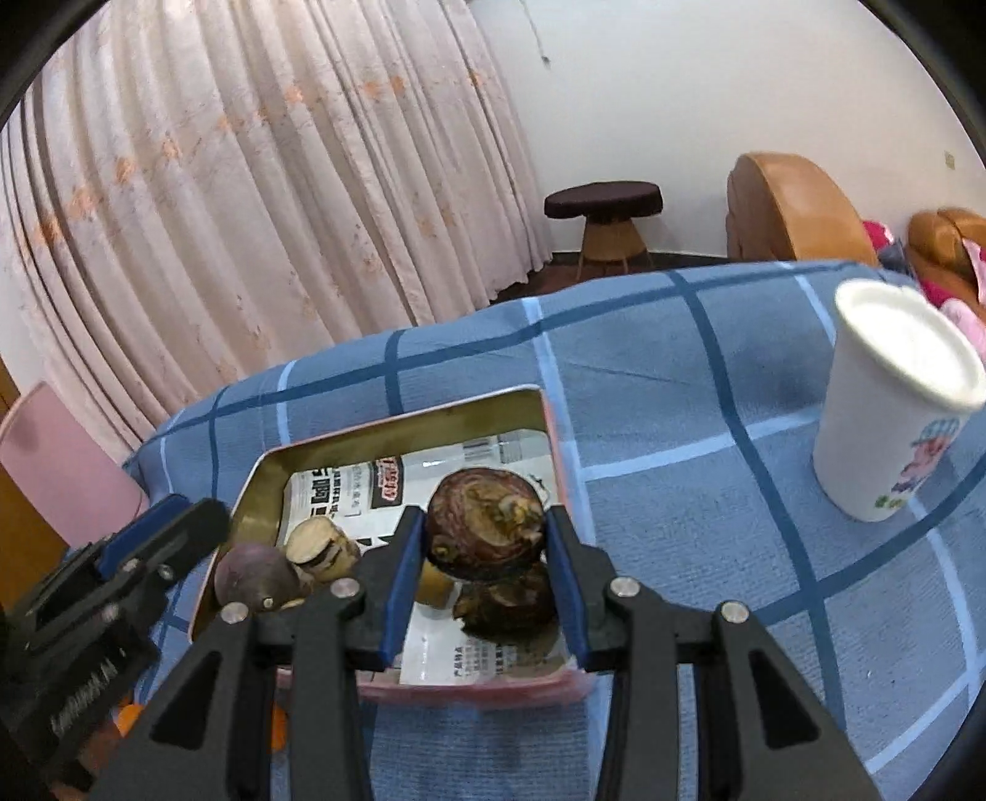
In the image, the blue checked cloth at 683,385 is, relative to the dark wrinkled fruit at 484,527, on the right.
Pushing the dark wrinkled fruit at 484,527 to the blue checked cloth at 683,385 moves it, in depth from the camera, farther
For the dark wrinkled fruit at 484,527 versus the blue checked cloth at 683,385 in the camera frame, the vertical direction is down.
